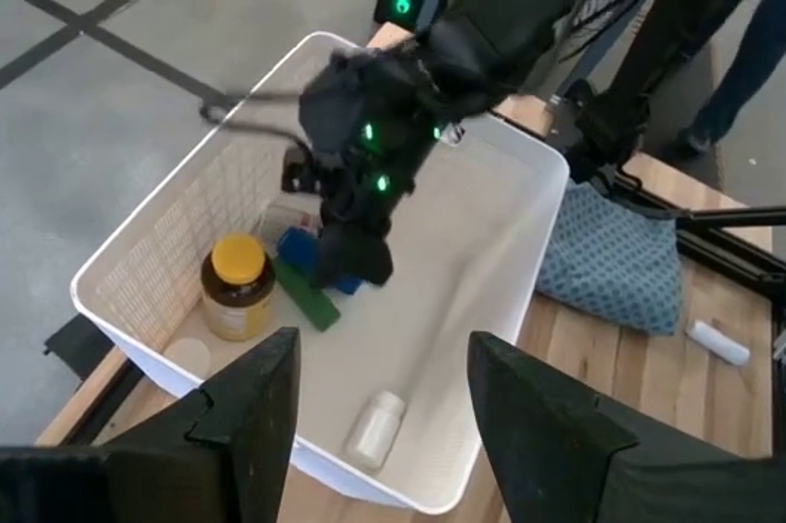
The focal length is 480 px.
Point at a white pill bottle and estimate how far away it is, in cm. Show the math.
Position in the image: (376, 424)
Edge pixels: (357, 420), (394, 439)
Apparent span = sqrt((394 - 357)^2 + (439 - 420)^2) = 42 px
Actual span ≈ 4.3 cm
Distance = focal length * actual span / apparent span = 480 * 4.3 / 42 = 49.1 cm
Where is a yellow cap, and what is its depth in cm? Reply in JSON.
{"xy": [238, 257], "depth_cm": 44.7}
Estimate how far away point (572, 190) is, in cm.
67.6
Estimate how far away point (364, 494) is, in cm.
37.7
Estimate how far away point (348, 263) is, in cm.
38.4
